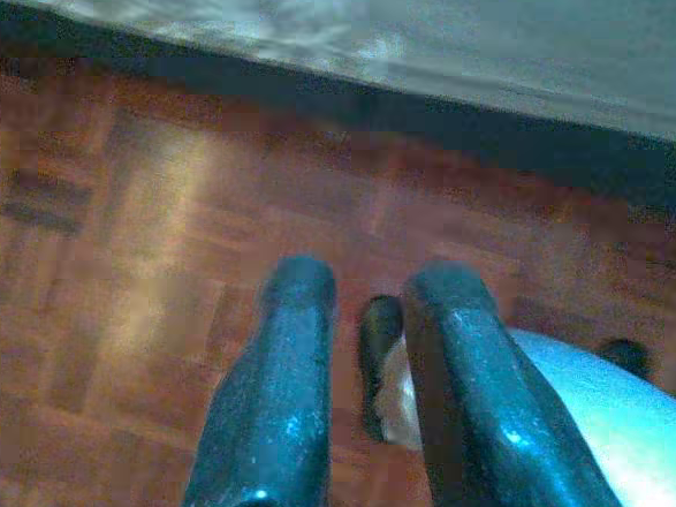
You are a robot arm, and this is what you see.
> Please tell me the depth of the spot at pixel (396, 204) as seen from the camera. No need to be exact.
Roughly 65 centimeters.
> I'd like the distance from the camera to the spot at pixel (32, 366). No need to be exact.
Estimated at 64 centimeters.
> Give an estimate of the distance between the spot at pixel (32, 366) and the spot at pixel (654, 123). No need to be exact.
The distance is about 79 centimeters.
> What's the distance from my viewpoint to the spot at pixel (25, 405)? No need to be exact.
I'd say 64 centimeters.
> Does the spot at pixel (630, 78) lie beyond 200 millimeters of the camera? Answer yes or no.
yes
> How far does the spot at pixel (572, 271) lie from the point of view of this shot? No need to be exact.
Its depth is about 65 centimeters.
